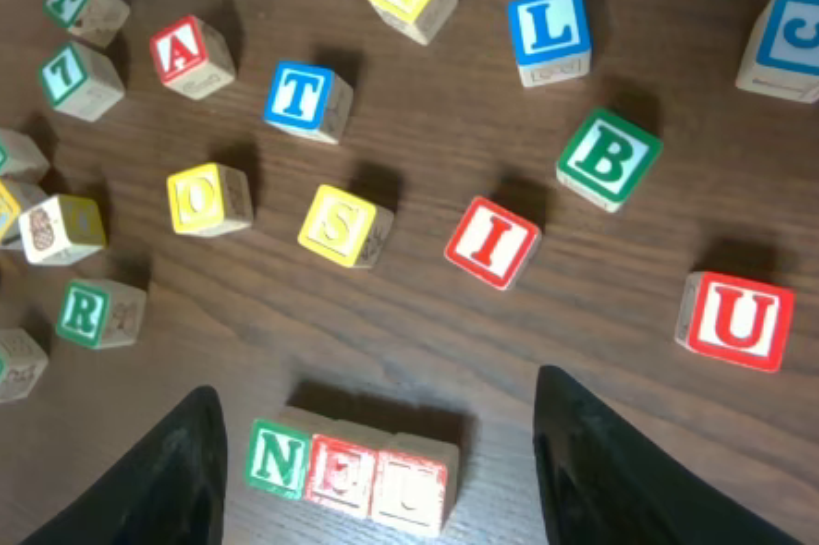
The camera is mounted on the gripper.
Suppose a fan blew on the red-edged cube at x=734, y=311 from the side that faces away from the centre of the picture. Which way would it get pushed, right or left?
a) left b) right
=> a
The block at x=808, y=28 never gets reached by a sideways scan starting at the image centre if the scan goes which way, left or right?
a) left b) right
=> a
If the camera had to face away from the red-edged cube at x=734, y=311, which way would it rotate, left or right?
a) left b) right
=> a
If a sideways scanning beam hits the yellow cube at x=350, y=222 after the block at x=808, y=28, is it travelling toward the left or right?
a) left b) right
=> a
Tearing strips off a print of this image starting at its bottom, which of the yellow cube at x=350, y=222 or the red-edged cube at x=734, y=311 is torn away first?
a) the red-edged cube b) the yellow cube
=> a
